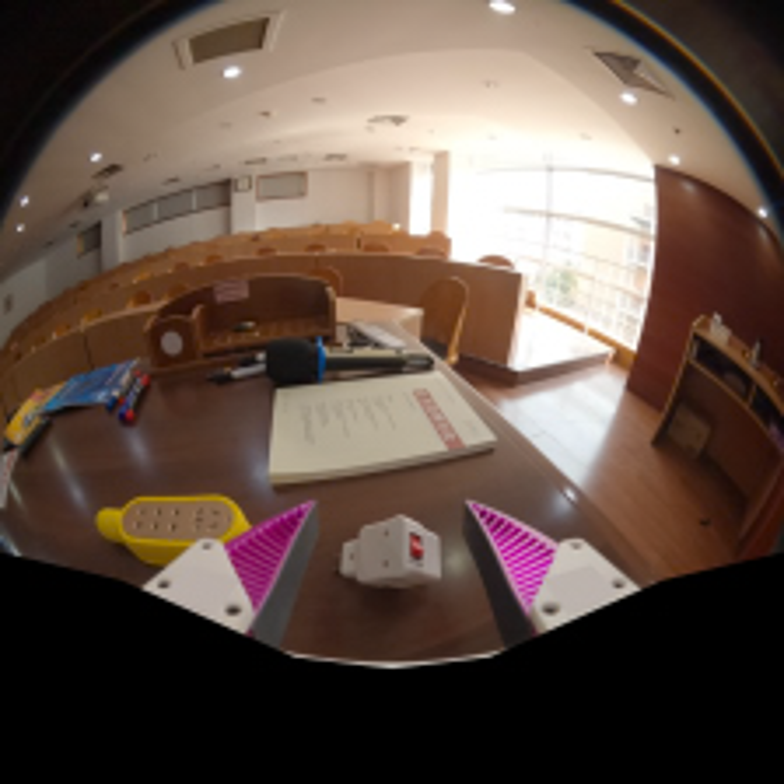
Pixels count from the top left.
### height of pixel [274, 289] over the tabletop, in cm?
It's 11.1 centimetres up.

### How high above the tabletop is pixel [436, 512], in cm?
It's 0.0 centimetres up.

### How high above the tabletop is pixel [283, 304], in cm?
Its height is 7.4 centimetres.

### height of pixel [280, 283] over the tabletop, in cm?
It's 12.2 centimetres up.

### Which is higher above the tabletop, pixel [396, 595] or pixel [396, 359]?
It's pixel [396, 359].

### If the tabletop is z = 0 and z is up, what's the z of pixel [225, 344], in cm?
Its height is 3.2 centimetres.

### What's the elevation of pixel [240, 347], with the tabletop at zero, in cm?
Its height is 2.3 centimetres.

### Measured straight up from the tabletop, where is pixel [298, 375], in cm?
It's 2.3 centimetres up.

